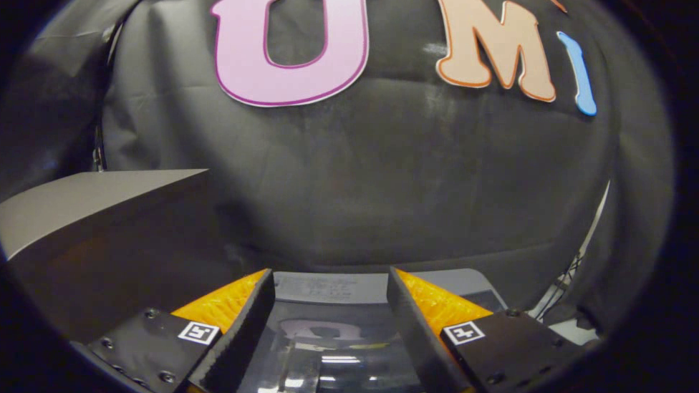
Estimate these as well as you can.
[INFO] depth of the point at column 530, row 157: 37.1 cm.
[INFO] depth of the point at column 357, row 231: 42.0 cm.
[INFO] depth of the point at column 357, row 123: 34.7 cm.
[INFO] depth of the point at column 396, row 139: 35.7 cm.
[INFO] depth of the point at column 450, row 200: 39.9 cm.
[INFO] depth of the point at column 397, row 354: 21.2 cm.
